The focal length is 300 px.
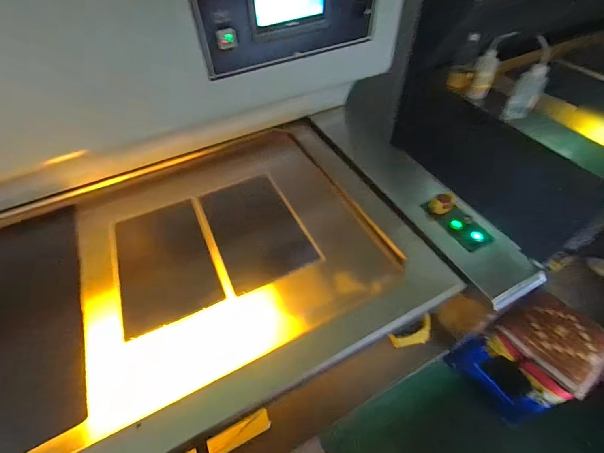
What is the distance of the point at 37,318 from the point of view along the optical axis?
0.951 m

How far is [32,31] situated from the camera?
0.697 meters

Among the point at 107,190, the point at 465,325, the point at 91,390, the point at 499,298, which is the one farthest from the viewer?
the point at 107,190

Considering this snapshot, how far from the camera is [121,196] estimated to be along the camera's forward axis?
94.9 centimetres

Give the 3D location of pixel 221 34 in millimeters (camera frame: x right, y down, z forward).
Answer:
(-167, -398, 628)

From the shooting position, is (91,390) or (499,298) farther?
(499,298)

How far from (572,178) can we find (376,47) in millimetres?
751

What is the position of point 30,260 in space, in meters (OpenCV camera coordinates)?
(-0.883, 0.110, 0.985)

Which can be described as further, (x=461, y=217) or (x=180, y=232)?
(x=180, y=232)

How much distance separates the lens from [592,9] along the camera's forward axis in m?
1.082

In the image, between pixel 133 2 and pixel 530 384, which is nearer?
pixel 133 2

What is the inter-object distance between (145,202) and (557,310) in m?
1.580

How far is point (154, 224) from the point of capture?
3.077ft

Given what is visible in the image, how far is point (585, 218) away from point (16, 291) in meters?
1.840

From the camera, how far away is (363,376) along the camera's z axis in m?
0.906

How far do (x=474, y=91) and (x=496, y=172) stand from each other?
332 millimetres

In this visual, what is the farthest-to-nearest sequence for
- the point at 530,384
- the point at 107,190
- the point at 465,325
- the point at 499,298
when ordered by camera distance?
the point at 530,384 > the point at 107,190 > the point at 465,325 > the point at 499,298

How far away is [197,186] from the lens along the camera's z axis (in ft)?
3.410

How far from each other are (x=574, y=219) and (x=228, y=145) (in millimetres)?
1216

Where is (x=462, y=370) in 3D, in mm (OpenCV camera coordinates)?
(807, 725, 1524)

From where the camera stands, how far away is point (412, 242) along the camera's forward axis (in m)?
0.784

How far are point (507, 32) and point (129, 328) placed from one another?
1.555 m

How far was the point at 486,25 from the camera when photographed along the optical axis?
112.1cm
